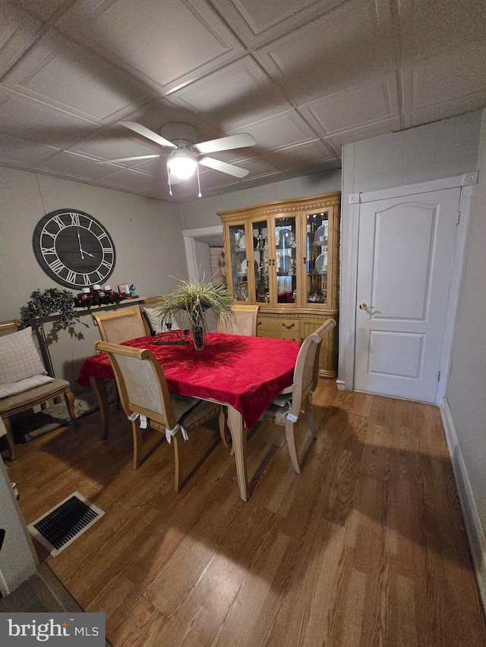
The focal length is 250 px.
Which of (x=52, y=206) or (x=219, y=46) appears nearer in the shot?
(x=219, y=46)

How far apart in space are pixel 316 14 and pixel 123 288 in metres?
3.01

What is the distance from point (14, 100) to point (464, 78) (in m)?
2.64

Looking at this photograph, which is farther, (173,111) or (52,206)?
(52,206)

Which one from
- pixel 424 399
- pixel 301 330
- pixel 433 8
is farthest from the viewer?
pixel 301 330

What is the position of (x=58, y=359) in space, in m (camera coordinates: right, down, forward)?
(-2.03, 0.39, 2.73)

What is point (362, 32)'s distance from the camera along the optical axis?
114cm

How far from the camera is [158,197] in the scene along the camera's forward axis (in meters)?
3.62

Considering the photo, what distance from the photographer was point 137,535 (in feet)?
4.51

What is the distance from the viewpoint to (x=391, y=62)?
1.32 meters

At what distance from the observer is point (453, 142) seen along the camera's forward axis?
191 centimetres

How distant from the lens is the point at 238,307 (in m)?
2.52

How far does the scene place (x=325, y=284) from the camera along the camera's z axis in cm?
291

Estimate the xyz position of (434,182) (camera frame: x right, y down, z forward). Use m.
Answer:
(1.55, -1.14, 2.02)

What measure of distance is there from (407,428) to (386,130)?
2.47m

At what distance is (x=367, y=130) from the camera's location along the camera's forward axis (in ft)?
6.62

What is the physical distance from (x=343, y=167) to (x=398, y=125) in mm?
471

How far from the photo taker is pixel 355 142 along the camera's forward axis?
222 centimetres

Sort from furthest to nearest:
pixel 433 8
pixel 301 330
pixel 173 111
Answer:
pixel 301 330, pixel 173 111, pixel 433 8

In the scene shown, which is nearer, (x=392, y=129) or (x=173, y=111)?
(x=173, y=111)

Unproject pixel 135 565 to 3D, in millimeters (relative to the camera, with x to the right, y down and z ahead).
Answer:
(-532, 1199, 1232)

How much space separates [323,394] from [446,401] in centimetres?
105

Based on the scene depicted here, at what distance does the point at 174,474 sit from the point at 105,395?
3.01 feet
